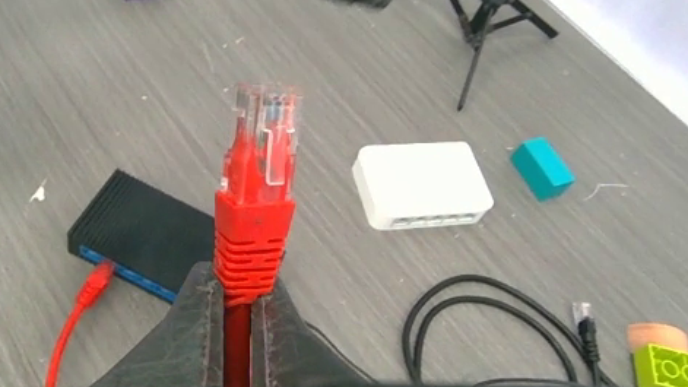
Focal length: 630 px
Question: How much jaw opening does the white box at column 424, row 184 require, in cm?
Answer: Close to 7.3 cm.

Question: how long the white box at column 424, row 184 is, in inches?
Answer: Looks like 4.3 in.

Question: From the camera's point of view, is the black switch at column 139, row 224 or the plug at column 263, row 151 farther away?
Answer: The black switch is farther.

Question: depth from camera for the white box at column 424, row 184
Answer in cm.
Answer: 51.3 cm or so.

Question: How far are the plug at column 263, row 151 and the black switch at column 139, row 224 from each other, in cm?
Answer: Just about 34.4 cm.

